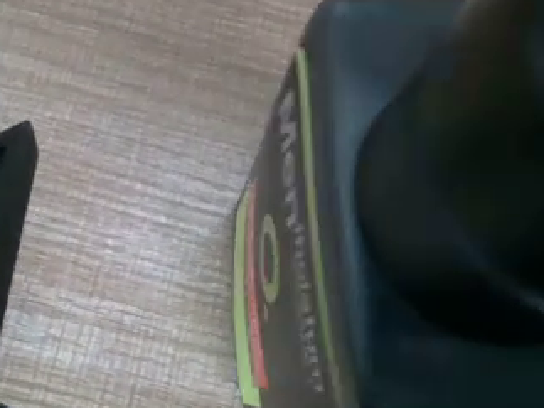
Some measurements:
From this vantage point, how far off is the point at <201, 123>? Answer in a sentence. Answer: The point at <201, 123> has a depth from the camera of 6.7 inches.
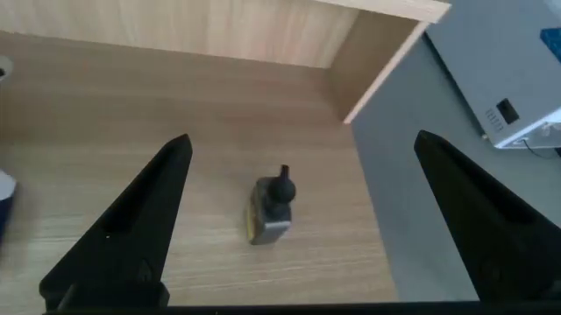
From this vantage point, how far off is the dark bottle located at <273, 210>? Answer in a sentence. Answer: The dark bottle located at <273, 210> has a depth from the camera of 12.6 inches.
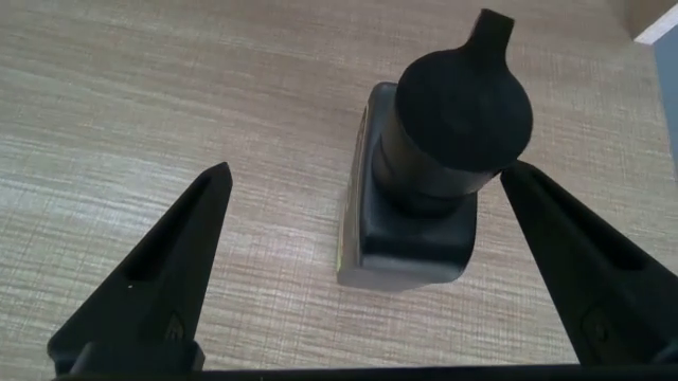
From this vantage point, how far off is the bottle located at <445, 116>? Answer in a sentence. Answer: The bottle located at <445, 116> has a depth from the camera of 2.8 inches.
